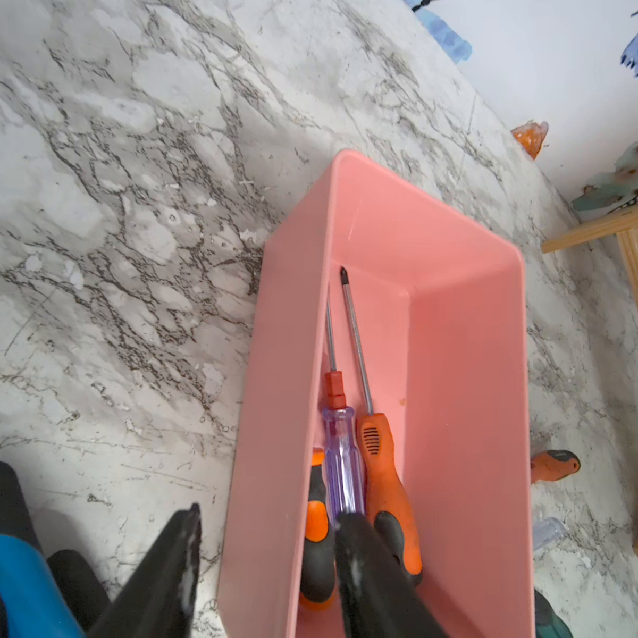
tool tip to the small orange screwdriver at 391,514 along axis - 7.4cm.
L/R offset from the jaws to the salmon-pink storage box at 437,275 - Right: 11.4cm.
the small orange screwdriver at 391,514 horizontal side vs hand - Right.
axial distance tip to the salmon-pink storage box - 16.5cm.
